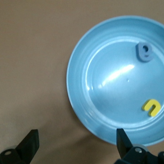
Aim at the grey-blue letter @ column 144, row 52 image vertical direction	Up.
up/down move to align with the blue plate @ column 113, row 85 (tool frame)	49 mm up.
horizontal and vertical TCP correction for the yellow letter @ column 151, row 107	116 mm right and 14 mm up.
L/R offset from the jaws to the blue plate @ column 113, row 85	56 mm right.
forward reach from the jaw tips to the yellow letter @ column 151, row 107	48 mm.
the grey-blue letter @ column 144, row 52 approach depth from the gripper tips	65 mm.
